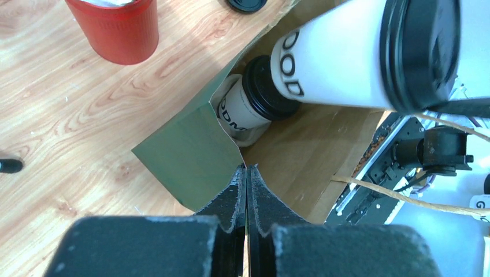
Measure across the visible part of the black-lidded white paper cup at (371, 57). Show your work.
Actual size ≈ 13.1 cm
Edges: (271, 57), (457, 57)
Size in pixels = 457 − 271 = 186 px
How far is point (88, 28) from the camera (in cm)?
30.8
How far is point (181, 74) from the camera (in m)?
0.43
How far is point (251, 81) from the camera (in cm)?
25.5
